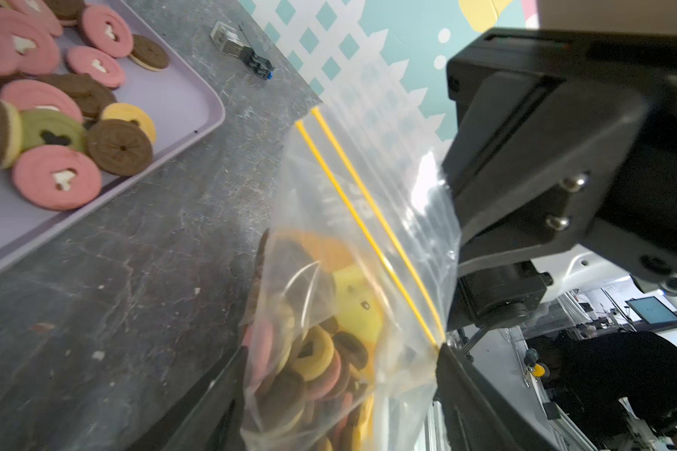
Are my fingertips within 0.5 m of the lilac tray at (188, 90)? Yep.
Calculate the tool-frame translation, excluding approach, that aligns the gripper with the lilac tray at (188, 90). Left 0.145 m, then up 0.082 m.
